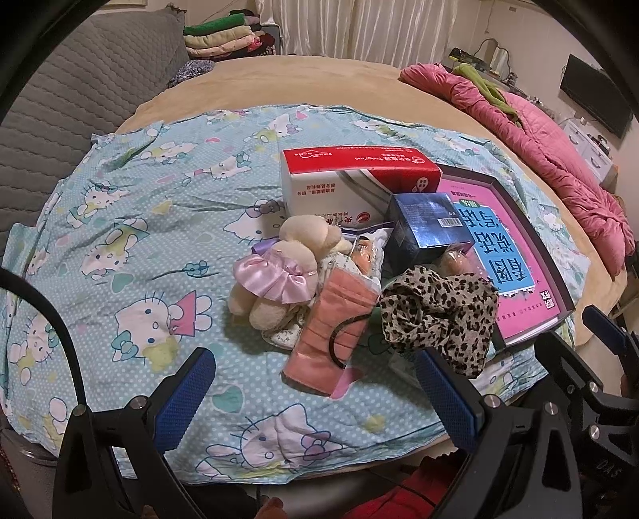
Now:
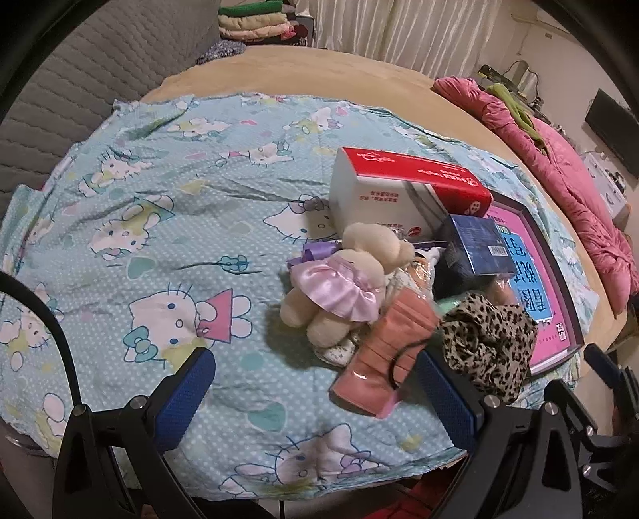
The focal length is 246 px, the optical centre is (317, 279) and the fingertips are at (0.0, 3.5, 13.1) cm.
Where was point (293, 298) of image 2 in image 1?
[236, 290]
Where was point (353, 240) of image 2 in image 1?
[285, 233]
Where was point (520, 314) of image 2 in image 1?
[476, 282]
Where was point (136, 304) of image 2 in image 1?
[120, 313]
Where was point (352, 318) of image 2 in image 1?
[283, 301]
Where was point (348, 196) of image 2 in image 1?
[290, 194]
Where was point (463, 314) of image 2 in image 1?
[402, 287]
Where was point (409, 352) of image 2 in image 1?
[346, 329]
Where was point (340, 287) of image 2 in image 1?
[270, 275]
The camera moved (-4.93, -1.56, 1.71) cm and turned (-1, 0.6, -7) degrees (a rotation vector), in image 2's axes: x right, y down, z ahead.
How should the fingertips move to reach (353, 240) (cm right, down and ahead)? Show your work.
In image 1: (285, 233)
Lens distortion: small
With the camera's turn undone = (285, 233) rotated by (1, -0.6, 7) degrees = (288, 225)
Parallax in x = 288 - 353 = -65 px
Pixels from centre = 288 - 317 = -29 px
Depth = (focal length · move right - pixels from centre · move ahead) / parallax = (246 · (-4.93) - (-29) · 1.71) / (-65) = (-1212.78 - (-49.59)) / (-65) = -1163.19 / (-65) = 17.9 cm
Right of the camera = (x - centre x) · depth / focal length = (353 - 317) · 17.9 / 246 = 2.6 cm
Down from the camera = (y - centre y) · depth / focal length = (240 - 279) · 17.9 / 246 = -2.8 cm
Offset = (right, down, depth) - fingertips = (2.6, -2.8, 17.9) - (0.0, 3.5, 13.1) = (2.6, -6.3, 4.8) cm
Is that point where the fingertips would close? no
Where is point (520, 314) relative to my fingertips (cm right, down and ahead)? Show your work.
In image 1: (476, 282)
Lens distortion: too large to triangulate
Depth by eye ≈ 16.4 cm
Right of the camera ≈ 18.4 cm
Down from the camera ≈ 3.2 cm
Offset = (right, down, depth) - fingertips = (18.4, 3.2, 16.4) - (0.0, 3.5, 13.1) = (18.4, -0.3, 3.3) cm
Is that point where the fingertips would close? no
